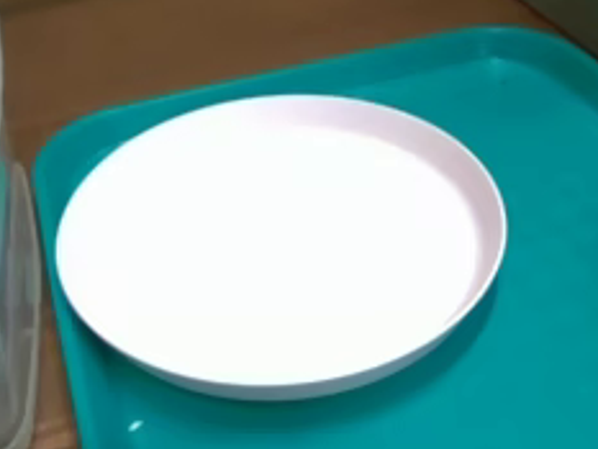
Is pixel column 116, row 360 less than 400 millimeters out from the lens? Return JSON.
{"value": true}

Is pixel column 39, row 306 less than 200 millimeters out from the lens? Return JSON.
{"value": false}

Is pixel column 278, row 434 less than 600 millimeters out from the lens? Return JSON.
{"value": true}

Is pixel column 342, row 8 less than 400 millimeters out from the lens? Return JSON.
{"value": false}

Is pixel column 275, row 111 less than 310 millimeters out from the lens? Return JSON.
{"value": false}

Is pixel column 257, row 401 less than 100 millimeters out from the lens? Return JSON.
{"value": false}

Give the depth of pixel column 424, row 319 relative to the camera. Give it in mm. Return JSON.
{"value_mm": 323}

